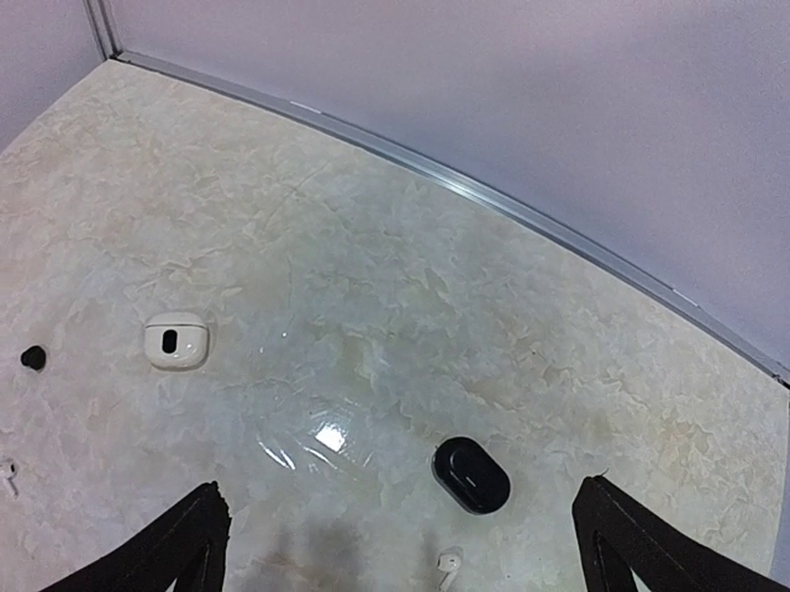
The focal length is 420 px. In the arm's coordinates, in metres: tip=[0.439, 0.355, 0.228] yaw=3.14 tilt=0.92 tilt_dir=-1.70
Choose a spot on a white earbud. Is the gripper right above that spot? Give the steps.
White earbud: at (451, 558)
Going straight down, the gripper lands at: (356, 502)
Error right in the picture: about 0.070 m
Error up in the picture: about -0.047 m
Picture right, in the arm's axes = (cos(yaw), sin(yaw)) = (cos(3.14), sin(3.14)) = (-1.000, 0.002)
Picture up, in the arm's axes = (-sin(yaw), cos(yaw)) = (-0.002, -1.000)
Move = error right * picture right + error up * picture up = 0.070 * (-1.000, 0.002) + (-0.047) * (-0.002, -1.000) = (-0.070, 0.047) m
New position = tip + move = (0.439, 0.355) + (-0.070, 0.047) = (0.369, 0.402) m
Distance to move = sqrt((-0.070)^2 + 0.047^2) = 0.084 m
Lined up (within 0.02 m)? 0.084 >= 0.02, so no
